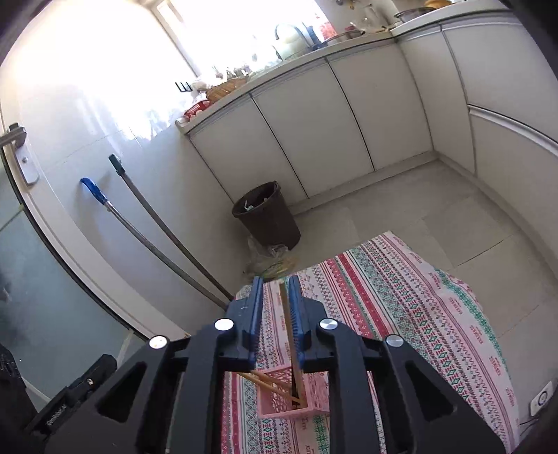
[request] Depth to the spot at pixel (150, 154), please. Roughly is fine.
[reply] Maybe 71 cm.
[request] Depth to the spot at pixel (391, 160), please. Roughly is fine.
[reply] Maybe 97 cm.
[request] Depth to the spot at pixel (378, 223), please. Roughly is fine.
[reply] Maybe 86 cm.
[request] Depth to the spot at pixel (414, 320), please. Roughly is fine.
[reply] Maybe 28 cm.
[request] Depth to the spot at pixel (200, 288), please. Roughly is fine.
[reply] Maybe 59 cm.
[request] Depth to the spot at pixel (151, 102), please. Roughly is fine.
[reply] Maybe 78 cm.
